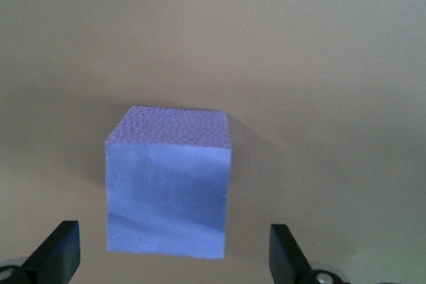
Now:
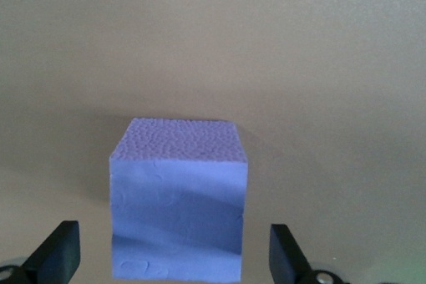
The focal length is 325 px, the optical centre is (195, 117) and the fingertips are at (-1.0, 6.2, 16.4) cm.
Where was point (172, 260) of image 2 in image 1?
[161, 235]
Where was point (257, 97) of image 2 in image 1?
[249, 89]
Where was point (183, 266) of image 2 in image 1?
[171, 241]
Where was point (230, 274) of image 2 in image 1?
[214, 250]
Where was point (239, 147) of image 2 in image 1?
[225, 135]
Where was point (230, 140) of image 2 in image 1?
[219, 129]
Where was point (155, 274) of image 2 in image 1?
[146, 248]
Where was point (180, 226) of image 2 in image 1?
[169, 204]
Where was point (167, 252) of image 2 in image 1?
[157, 228]
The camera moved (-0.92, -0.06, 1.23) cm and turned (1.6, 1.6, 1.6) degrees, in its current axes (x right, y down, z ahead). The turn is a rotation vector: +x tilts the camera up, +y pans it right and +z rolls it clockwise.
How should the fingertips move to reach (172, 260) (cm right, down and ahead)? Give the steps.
Same point in image 1: (161, 235)
Lens distortion: small
Without the rotation = (161, 235) rotated by (-1.6, -1.6, -1.6) degrees = (155, 247)
Shift in x = 155 - 172 = -17 px
Pixels from centre = 155 - 195 = -40 px
Depth = (focal length · move right - pixels from centre · move ahead) / shift = (325 · (-0.92) - (-40) · 1.23) / (-17) = (-299 - (-49.2)) / (-17) = -249.8 / (-17) = 14.7 cm
Right of the camera = (x - centre x) · depth / focal length = (172 - 195) · 14.7 / 325 = -1.0 cm
Down from the camera = (y - centre y) · depth / focal length = (260 - 117) · 14.7 / 325 = 6.5 cm
From the fingertips = (right, down, depth) - fingertips = (-1.0, 6.5, 14.7) - (-1.0, 6.2, 16.4) = (0.0, 0.3, -1.7) cm
Between the fingers? yes
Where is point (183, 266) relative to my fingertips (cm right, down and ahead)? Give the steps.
Same point in image 1: (171, 241)
Lens distortion: small
Without the rotation = (171, 241) rotated by (-1.6, -1.6, -1.6) degrees = (165, 253)
Shift in x = 165 - 183 = -18 px
Pixels from centre = 165 - 195 = -30 px
Depth = (focal length · move right - pixels from centre · move ahead) / shift = (325 · (-0.92) - (-30) · 1.23) / (-18) = (-299 - (-36.9)) / (-18) = -262.1 / (-18) = 14.6 cm
Right of the camera = (x - centre x) · depth / focal length = (183 - 195) · 14.6 / 325 = -0.5 cm
Down from the camera = (y - centre y) · depth / focal length = (266 - 117) · 14.6 / 325 = 6.7 cm
From the fingertips = (right, down, depth) - fingertips = (-0.5, 6.7, 14.6) - (-1.0, 6.2, 16.4) = (0.5, 0.5, -1.8) cm
Between the fingers? yes
